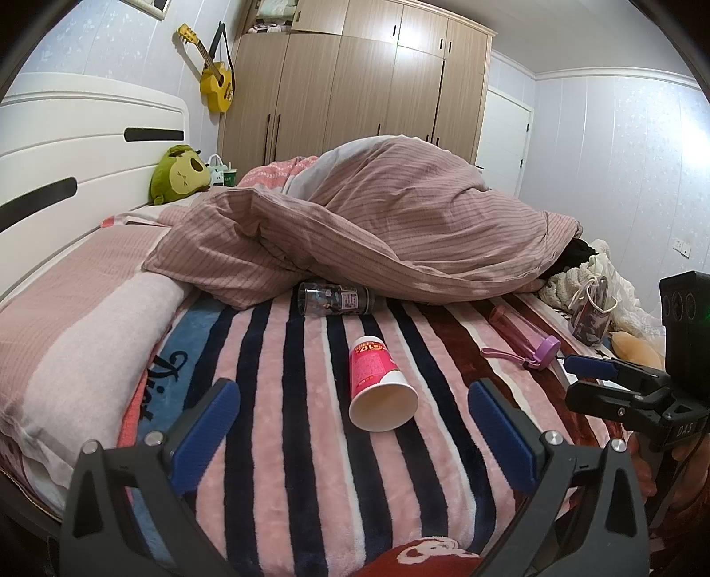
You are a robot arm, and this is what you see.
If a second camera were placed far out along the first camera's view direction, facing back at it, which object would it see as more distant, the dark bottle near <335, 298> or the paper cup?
The paper cup
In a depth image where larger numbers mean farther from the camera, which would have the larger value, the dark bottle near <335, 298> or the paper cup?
The dark bottle
